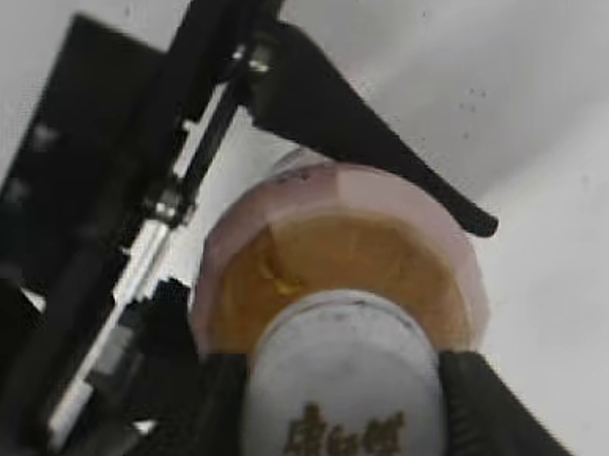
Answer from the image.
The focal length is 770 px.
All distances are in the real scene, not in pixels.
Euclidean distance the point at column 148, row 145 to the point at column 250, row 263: 4 cm
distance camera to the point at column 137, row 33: 31 cm
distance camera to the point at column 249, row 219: 15 cm
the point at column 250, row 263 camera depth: 14 cm
